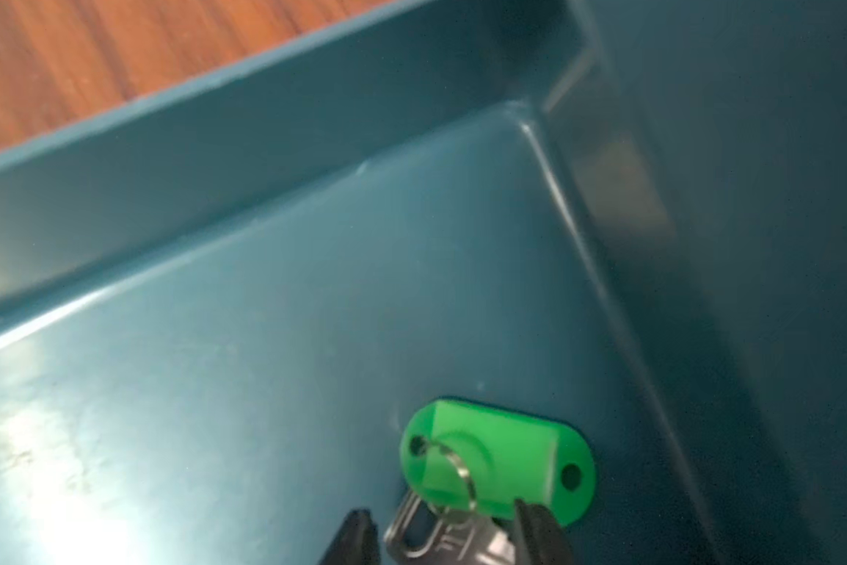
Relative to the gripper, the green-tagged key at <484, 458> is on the right.
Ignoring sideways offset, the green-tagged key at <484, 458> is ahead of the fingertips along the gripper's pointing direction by 27 mm.
